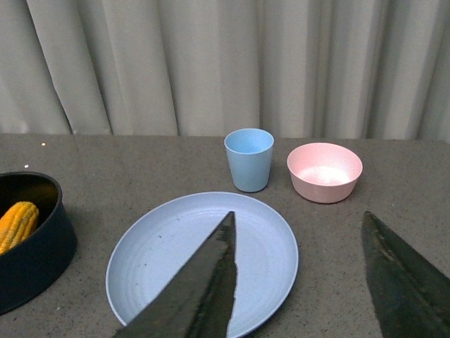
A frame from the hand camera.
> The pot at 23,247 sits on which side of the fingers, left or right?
left
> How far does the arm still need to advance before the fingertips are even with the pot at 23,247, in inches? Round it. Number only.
7
